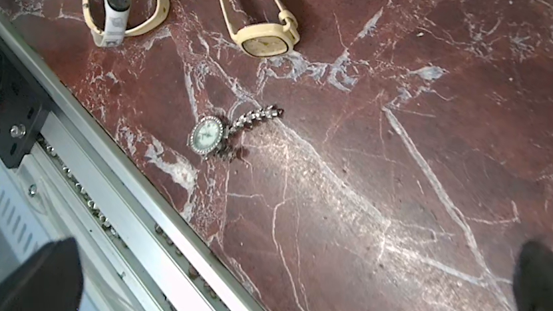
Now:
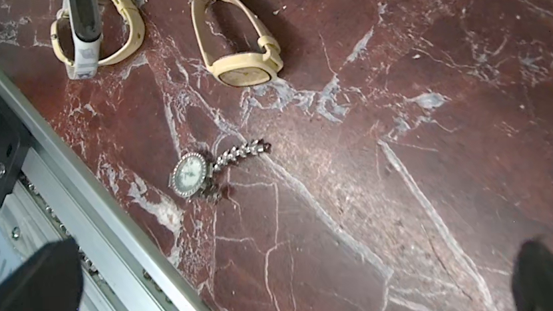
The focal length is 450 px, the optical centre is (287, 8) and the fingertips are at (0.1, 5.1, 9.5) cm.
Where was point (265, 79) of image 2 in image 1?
[283, 50]
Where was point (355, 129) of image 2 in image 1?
[361, 97]
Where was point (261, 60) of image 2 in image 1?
[282, 30]
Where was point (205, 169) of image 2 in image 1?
[222, 131]
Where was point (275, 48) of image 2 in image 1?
[293, 22]
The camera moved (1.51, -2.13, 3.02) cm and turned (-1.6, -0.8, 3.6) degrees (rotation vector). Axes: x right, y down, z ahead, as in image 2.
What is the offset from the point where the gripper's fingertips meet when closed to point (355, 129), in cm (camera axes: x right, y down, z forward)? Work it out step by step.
Same point in image 1: (361, 97)
Lens distortion: small
With the camera's turn undone = (361, 97) rotated by (1.6, 0.8, -3.6) degrees = (372, 79)
Parallax in y = 79 - 129 = -50 px
Pixels from centre = 79 - 8 = 71 px
Depth = (focal length × move down - pixels from centre × move ahead) / parallax = (450 × (-2.13) - 71 × 3.02) / (-50) = (-958.5 - 214.42) / (-50) = -1172.92 / (-50) = 23.5 cm
Right of the camera ≈ 3.5 cm
Down from the camera ≈ 5.9 cm
Offset = (right, down, depth) - fingertips = (3.5, 5.9, 23.5) - (0.1, 5.1, 9.5) = (3.4, 0.8, 14.0) cm
Would the fingertips close on that exact spot? no
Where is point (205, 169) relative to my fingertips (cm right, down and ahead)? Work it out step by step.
Same point in image 1: (222, 131)
Lens distortion: small
With the camera's turn undone = (222, 131) rotated by (1.6, 0.8, -3.6) degrees = (236, 121)
Parallax in y = 121 - 169 = -48 px
Pixels from centre = 121 - 8 = 113 px
Depth = (focal length × move down - pixels from centre × move ahead) / parallax = (450 × (-2.13) - 113 × 3.02) / (-48) = (-958.5 - 341.26) / (-48) = -1299.76 / (-48) = 27.1 cm
Right of the camera ≈ -4.9 cm
Down from the camera ≈ 9.0 cm
Offset = (right, down, depth) - fingertips = (-4.9, 9.0, 27.1) - (0.1, 5.1, 9.5) = (-5.0, 3.9, 17.6) cm
Would the fingertips close on that exact spot? no
